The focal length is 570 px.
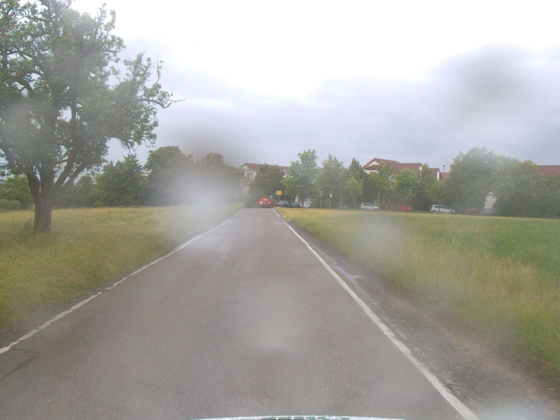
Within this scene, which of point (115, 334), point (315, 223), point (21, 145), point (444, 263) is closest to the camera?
point (115, 334)

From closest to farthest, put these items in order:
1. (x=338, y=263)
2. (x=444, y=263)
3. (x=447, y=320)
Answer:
(x=447, y=320), (x=444, y=263), (x=338, y=263)

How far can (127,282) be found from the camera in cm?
1063

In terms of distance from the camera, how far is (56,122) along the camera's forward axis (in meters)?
18.9

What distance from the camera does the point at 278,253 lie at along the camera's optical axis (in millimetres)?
16175

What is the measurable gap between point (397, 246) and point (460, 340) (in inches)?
315

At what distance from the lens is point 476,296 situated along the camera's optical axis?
822 centimetres

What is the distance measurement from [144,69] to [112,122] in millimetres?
2070

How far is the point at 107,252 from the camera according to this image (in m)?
10.8

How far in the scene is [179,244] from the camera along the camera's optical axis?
19308mm

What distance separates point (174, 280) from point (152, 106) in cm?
892

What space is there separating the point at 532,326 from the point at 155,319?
14.6ft

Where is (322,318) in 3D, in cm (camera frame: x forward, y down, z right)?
(761, 139, 57)

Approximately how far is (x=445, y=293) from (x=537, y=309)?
234 cm

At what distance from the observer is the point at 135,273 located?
11949 mm

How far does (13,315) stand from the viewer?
7.44 metres

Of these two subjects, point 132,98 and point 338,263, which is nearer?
point 338,263

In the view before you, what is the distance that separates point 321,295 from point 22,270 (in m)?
4.62

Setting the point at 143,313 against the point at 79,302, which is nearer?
the point at 143,313

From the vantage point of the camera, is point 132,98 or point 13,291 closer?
point 13,291

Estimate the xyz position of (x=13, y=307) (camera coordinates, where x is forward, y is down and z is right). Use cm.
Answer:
(739, 122, -349)

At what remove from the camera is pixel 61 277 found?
25.9ft

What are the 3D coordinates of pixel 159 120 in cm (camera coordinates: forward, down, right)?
(1961, -296, -419)
